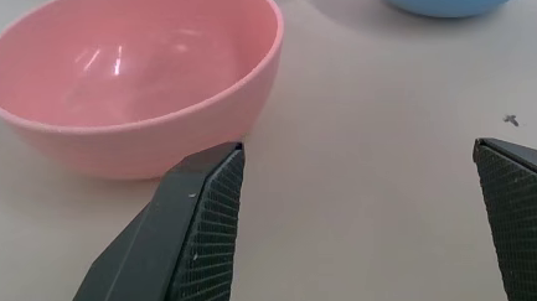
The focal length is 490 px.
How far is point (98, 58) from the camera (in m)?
0.277
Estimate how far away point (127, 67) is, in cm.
28.4
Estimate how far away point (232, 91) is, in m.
0.188
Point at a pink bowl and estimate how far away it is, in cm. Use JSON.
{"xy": [129, 74], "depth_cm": 28.2}
